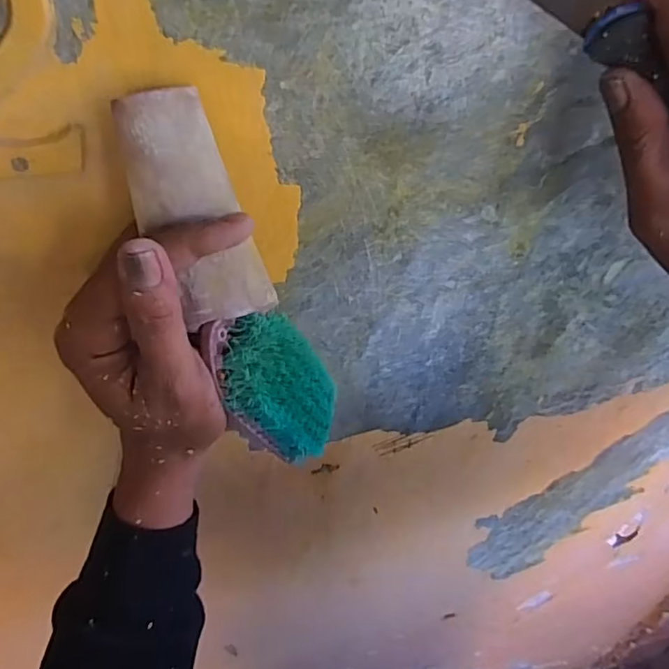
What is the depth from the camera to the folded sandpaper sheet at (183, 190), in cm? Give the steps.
Edge pixels: (141, 91), (230, 320)
Physical span across the line of sight ~ 10.9 cm
Apparent span = sqrt((230 - 141)**2 + (320 - 91)**2) = 246 px
Focal length ~ 560 px
Distance = focal length * physical span / apparent span = 560 * 10.9 / 246 = 24.8 cm
